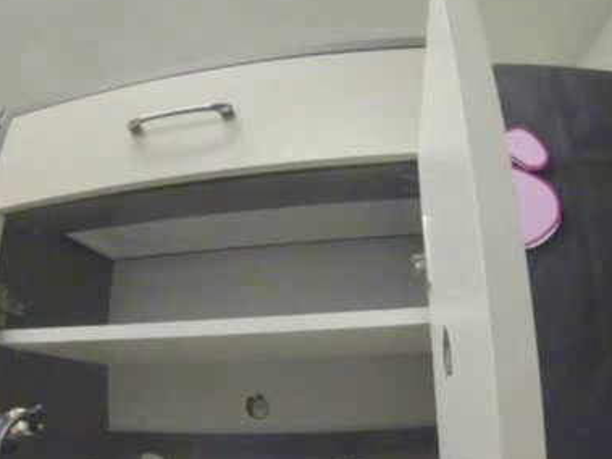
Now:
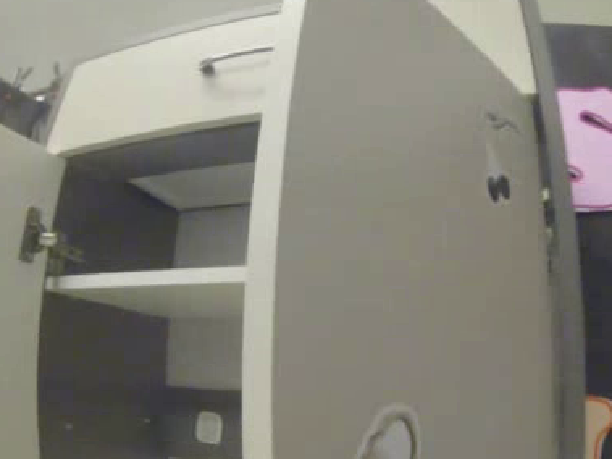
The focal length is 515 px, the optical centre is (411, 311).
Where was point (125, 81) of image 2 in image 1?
[58, 138]
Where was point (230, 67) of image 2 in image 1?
[159, 127]
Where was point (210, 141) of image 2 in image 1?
[143, 199]
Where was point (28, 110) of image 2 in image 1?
out of view
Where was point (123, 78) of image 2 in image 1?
[56, 134]
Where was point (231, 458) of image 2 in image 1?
out of view
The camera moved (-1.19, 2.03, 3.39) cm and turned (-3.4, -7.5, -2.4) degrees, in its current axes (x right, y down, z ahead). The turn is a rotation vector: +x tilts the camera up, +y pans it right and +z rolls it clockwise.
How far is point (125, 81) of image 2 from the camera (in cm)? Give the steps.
Same point in image 1: (58, 138)
Lens distortion: too large to triangulate
Depth ≈ 44.7 cm
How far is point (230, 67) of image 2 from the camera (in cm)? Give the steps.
Same point in image 1: (159, 127)
Lens distortion: too large to triangulate
Depth ≈ 43.2 cm
